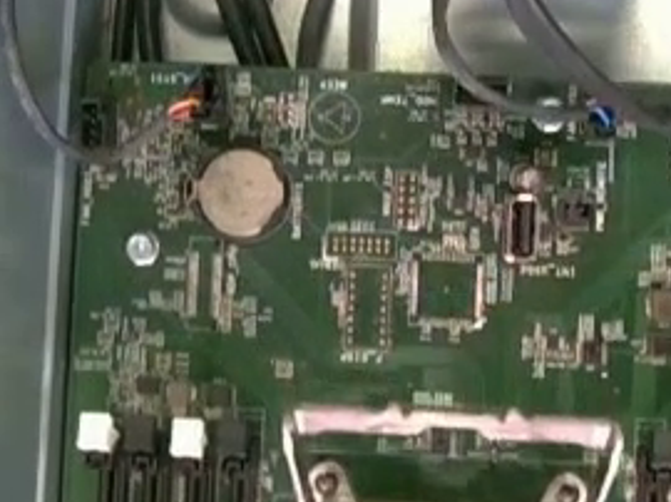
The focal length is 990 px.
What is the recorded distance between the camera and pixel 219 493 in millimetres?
236

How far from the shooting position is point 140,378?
0.239 metres

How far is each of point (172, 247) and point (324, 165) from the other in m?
0.041

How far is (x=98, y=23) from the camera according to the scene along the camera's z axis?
0.245m

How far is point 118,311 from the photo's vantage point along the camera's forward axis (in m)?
0.240

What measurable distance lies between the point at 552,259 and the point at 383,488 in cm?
6.6

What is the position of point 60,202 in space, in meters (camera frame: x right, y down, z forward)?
(-0.063, -0.012, 0.233)

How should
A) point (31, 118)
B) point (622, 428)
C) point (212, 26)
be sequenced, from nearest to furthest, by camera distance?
point (31, 118) → point (622, 428) → point (212, 26)

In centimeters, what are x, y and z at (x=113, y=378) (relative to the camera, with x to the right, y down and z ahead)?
(-5.2, 3.0, 24.0)

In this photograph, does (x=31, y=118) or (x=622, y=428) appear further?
(x=622, y=428)

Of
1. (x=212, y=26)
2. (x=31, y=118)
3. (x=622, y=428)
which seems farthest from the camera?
(x=212, y=26)

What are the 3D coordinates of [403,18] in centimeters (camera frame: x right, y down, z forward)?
(1.7, -5.8, 24.4)

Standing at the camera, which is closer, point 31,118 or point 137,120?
point 31,118

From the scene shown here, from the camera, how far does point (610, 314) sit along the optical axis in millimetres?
227

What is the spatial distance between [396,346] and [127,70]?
9.2cm

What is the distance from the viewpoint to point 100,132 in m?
0.231

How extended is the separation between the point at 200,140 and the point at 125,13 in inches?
1.61

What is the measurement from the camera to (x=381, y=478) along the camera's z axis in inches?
9.20

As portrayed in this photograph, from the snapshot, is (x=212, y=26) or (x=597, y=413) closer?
(x=597, y=413)

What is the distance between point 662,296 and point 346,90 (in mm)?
88

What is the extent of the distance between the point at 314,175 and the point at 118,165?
4.7 cm

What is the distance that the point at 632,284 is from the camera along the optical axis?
22.6cm

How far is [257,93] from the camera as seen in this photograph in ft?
0.772
